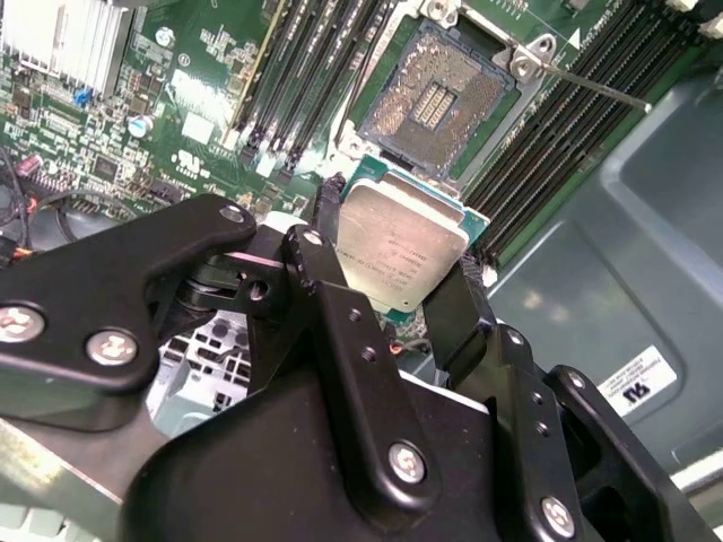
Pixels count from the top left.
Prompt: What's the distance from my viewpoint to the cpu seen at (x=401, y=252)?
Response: Roughly 14.6 cm.

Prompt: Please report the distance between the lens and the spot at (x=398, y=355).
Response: I'd estimate 32.8 cm.

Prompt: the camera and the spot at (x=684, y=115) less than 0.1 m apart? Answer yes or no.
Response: no

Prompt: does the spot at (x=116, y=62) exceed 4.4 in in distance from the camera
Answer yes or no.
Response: yes

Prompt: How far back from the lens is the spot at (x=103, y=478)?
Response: About 5.6 cm from the camera.

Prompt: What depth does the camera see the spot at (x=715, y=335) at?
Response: Around 14.5 cm.

